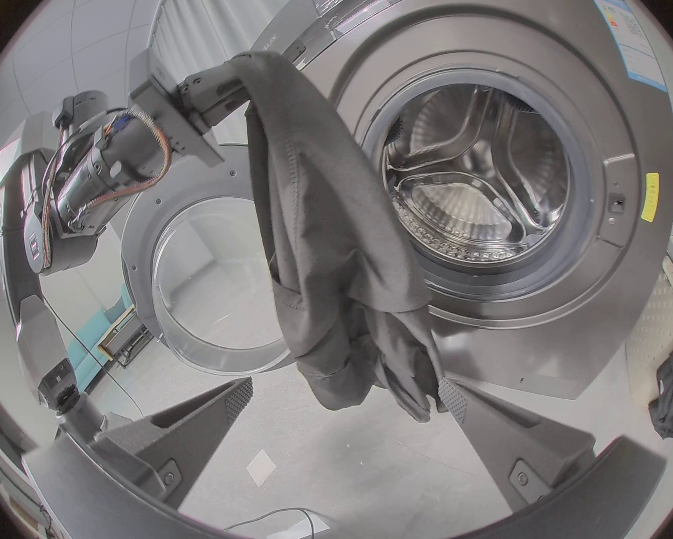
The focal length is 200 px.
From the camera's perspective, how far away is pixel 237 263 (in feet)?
1.059

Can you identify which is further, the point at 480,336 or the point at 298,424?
the point at 298,424

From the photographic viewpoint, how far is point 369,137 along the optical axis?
0.250 metres

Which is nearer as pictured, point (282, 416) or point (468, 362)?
point (468, 362)

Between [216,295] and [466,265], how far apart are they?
470 mm

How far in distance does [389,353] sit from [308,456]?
0.500 metres

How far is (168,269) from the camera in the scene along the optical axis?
284mm

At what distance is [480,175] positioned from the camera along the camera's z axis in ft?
1.317

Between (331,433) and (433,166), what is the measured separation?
2.590 ft

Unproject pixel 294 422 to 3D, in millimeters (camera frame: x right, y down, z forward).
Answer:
(-137, 484, 532)

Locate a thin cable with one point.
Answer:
(297, 509)

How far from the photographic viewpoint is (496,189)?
15.46 inches

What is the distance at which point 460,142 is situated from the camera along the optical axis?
0.384 meters

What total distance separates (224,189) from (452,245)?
55.7cm

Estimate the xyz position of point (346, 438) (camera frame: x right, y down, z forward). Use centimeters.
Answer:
(2.3, 45.6, 43.8)

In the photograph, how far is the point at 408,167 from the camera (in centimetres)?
52.2

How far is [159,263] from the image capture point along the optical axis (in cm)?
27.6
